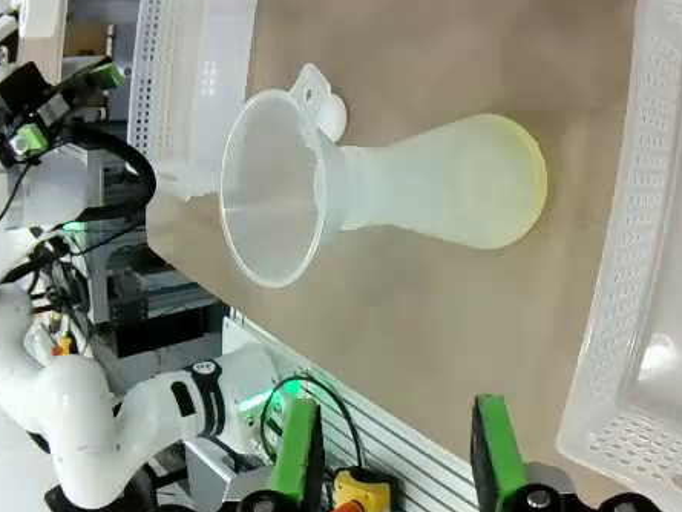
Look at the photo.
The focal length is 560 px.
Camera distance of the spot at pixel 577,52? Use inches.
14.1 in.
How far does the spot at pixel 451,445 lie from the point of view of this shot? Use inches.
19.4 in.
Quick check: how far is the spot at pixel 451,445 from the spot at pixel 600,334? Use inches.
9.2 in.
